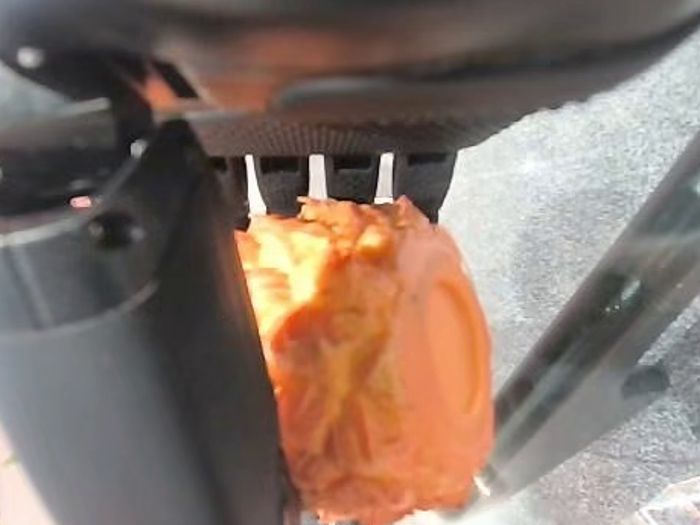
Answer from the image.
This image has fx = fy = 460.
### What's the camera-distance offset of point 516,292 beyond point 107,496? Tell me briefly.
Something like 260 millimeters.

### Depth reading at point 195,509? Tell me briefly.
Roughly 56 millimeters.

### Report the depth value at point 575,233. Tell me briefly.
About 279 millimeters.

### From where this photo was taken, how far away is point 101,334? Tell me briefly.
Maybe 45 millimeters.

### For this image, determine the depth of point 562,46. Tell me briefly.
50 millimeters from the camera.

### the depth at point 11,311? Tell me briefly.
Roughly 42 millimeters.

